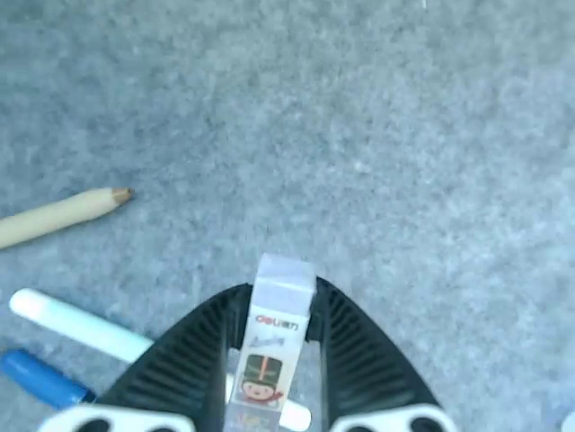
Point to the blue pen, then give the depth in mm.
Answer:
[39, 378], 185 mm

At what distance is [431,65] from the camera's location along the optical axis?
140 millimetres

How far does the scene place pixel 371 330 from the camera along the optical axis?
10.2 centimetres

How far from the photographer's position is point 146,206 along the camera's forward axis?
0.16m

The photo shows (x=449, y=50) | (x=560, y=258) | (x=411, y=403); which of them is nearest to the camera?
(x=411, y=403)

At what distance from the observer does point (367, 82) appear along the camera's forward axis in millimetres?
143

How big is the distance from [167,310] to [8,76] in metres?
0.11

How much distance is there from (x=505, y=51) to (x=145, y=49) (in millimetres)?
125

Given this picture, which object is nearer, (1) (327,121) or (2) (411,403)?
(2) (411,403)

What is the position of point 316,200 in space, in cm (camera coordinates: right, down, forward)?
(0.7, -0.6, 15.8)

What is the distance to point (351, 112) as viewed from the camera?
147 millimetres

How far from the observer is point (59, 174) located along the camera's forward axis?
0.16 m

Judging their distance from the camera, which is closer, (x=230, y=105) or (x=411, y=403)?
(x=411, y=403)

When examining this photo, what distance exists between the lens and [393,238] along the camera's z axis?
0.16 metres

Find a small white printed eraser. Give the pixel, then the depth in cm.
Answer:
[270, 347], 11.4 cm

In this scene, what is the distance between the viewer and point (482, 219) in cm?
15.6

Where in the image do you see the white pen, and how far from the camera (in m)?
(81, 327), 0.173 m

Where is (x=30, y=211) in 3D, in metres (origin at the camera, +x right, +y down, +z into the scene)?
(-0.107, -0.002, 0.163)

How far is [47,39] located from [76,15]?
0.048 feet

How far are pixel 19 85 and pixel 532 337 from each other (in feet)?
0.75
